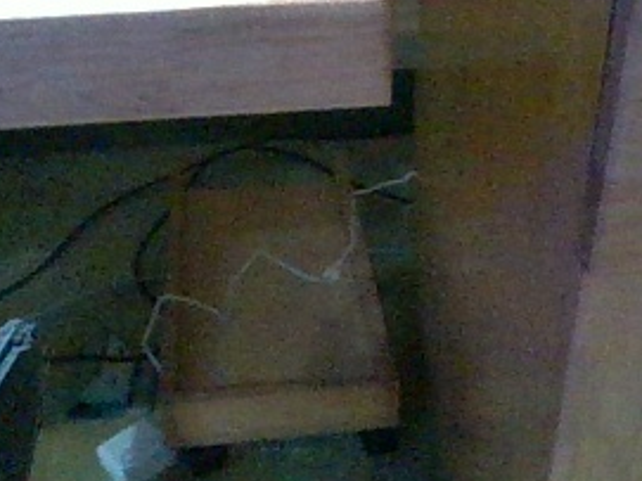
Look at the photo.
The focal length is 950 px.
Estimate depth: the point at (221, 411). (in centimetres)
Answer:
99.2 centimetres
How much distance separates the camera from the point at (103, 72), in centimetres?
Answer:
32.0 centimetres
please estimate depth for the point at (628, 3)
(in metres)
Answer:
0.376 metres
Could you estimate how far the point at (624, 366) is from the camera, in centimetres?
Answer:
50.2 centimetres
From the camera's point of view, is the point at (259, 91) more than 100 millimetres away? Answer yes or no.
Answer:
yes
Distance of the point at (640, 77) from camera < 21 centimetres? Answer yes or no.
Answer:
no
